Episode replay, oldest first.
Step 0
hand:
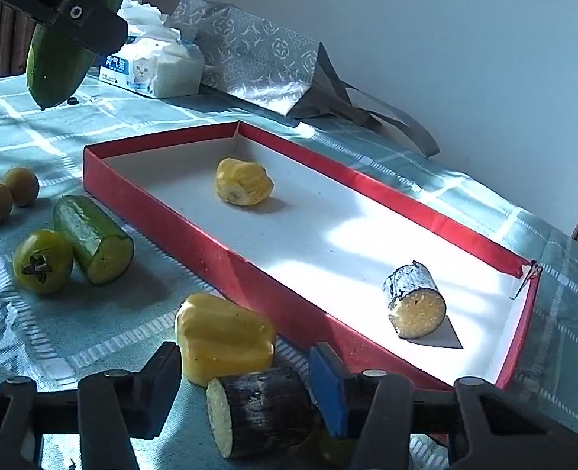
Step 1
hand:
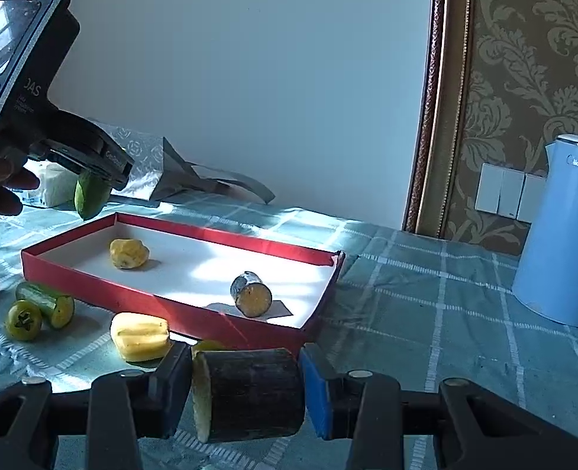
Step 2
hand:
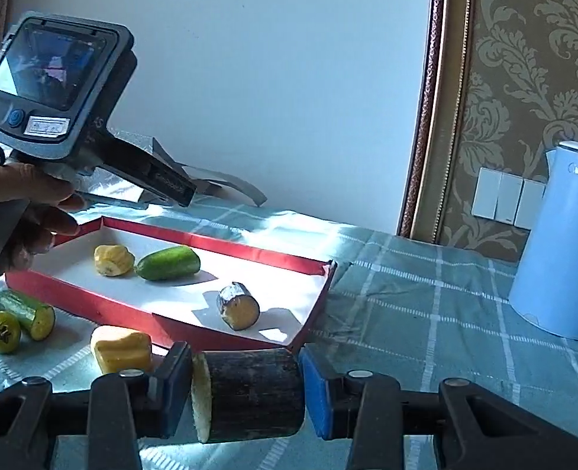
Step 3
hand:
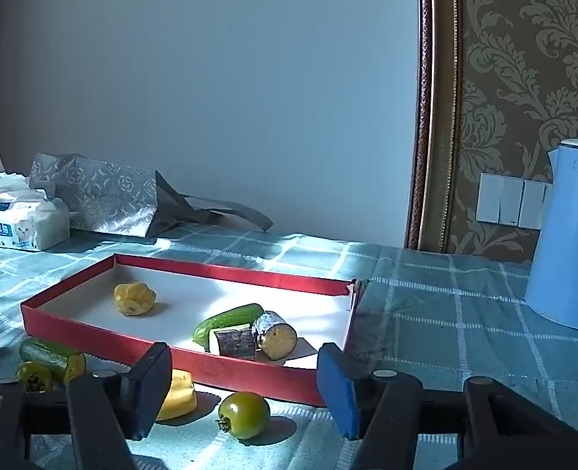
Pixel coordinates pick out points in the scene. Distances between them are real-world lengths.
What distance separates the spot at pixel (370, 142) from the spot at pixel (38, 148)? Approximately 917 millimetres.
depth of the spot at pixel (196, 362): Approximately 335 millimetres.
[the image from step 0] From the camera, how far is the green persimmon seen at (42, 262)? Approximately 195 millimetres.
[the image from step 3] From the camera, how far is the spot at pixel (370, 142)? Approximately 874 millimetres.
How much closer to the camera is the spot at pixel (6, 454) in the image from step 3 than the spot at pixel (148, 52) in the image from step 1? 958 millimetres.
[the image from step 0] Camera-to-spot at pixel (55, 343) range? Approximately 184 millimetres.
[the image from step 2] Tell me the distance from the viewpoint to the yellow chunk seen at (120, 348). Approximately 312 millimetres.
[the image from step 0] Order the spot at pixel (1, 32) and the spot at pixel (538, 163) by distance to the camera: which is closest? The spot at pixel (538, 163).
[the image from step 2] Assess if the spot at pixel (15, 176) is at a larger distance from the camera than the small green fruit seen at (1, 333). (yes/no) No.
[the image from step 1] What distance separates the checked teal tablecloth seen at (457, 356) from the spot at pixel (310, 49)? Approximately 718 millimetres.
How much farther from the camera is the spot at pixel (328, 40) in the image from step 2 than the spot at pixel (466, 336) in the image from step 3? 397 millimetres.
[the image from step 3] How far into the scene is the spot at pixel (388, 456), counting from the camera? Approximately 64 millimetres.
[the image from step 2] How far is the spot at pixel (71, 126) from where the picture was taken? Approximately 206 millimetres.
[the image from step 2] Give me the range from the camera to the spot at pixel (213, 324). Approximately 400 millimetres.
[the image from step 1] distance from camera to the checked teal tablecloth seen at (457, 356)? Approximately 393 millimetres.
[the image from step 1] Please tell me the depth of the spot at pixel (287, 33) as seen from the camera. Approximately 892 millimetres.
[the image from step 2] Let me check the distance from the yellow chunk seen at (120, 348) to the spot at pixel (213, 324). Approximately 105 millimetres.
